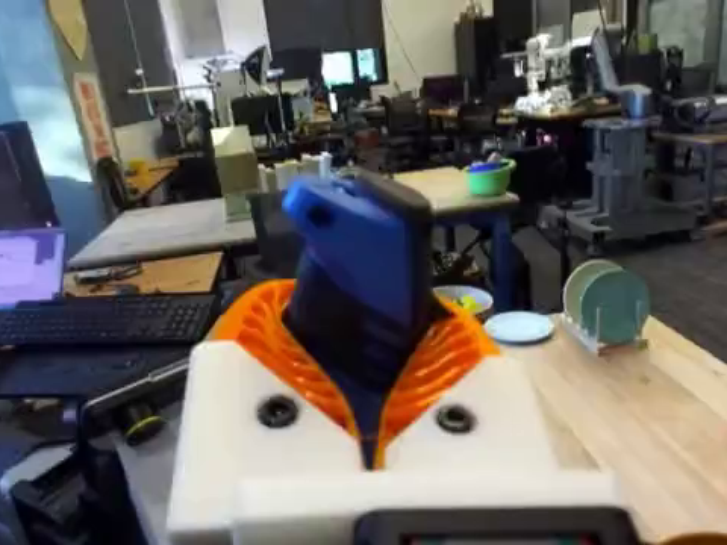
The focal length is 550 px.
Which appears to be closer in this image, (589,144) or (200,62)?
(589,144)

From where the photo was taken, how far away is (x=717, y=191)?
13.780ft

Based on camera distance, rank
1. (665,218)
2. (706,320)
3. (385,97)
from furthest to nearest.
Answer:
(385,97)
(665,218)
(706,320)

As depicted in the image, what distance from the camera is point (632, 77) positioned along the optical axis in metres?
4.21

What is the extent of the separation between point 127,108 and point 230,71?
101.9cm

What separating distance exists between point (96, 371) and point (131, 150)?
4480 millimetres

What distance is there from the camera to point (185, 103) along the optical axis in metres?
5.33

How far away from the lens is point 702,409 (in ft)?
2.28

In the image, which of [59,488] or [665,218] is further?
[665,218]

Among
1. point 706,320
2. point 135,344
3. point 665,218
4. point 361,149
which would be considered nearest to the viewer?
point 135,344

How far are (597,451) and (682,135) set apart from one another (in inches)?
154.55

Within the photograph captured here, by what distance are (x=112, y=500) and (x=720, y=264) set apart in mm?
3854

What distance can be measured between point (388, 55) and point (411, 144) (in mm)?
1216

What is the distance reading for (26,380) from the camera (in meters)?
1.00

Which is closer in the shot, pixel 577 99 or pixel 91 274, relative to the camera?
pixel 91 274

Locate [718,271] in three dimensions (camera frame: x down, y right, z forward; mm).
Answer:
(-5, 2088, 3261)

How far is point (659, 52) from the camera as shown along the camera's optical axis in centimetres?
420.7

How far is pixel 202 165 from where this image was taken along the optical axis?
15.942 feet

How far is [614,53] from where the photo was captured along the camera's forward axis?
4307 millimetres

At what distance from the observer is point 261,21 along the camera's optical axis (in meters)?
5.56

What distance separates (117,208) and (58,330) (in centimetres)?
228.4

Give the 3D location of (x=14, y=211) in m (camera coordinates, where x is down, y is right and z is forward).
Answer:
(-0.191, -1.083, 1.707)

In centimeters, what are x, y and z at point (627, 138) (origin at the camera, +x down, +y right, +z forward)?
(-93.6, 183.9, 384.8)
